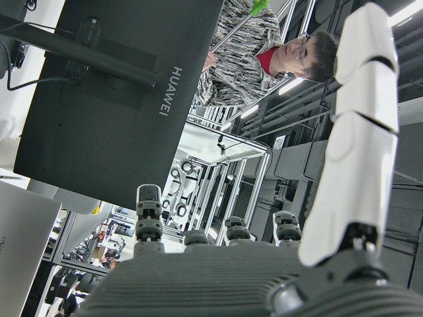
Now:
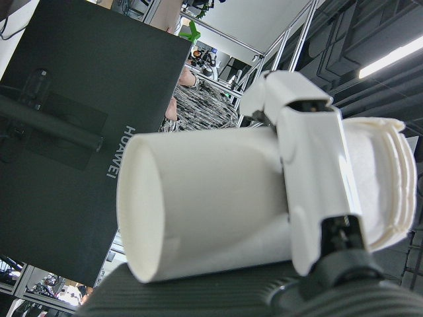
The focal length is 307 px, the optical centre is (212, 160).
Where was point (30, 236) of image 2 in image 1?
[93, 172]
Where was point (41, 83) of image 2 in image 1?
[93, 31]
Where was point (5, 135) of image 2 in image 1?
[64, 80]
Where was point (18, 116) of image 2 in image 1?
[82, 56]
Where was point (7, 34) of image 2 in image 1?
out of view
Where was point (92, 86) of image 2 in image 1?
[139, 31]
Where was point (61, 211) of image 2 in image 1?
[120, 148]
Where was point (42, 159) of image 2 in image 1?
[99, 101]
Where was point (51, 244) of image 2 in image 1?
[113, 178]
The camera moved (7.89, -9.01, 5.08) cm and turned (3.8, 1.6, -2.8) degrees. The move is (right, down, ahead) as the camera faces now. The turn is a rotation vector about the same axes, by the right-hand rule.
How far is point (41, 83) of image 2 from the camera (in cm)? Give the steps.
In image 1: (93, 31)
Lens distortion: small
Without the rotation = (93, 31) rotated by (-3.8, -1.6, 2.8) degrees = (92, 47)
Parallax in x = 92 − 41 = 51 px
Pixels from centre = 92 − 212 = -120 px
Depth = (focal length × move right − pixels from centre × move ahead) / parallax = (307 × 7.89 − (-120) × 5.08) / 51 = (2422.23 − (-609.6)) / 51 = 3031.83 / 51 = 59.4 cm
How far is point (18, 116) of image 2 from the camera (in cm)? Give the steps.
In image 1: (82, 56)
Lens distortion: small
Without the rotation = (82, 56) rotated by (-3.8, -1.6, 2.8) degrees = (79, 71)
Parallax in x = 79 − 18 = 61 px
Pixels from centre = 79 − 212 = -133 px
Depth = (focal length × move right − pixels from centre × move ahead) / parallax = (307 × 7.89 − (-133) × 5.08) / 61 = (2422.23 − (-675.64)) / 61 = 3097.87 / 61 = 50.8 cm
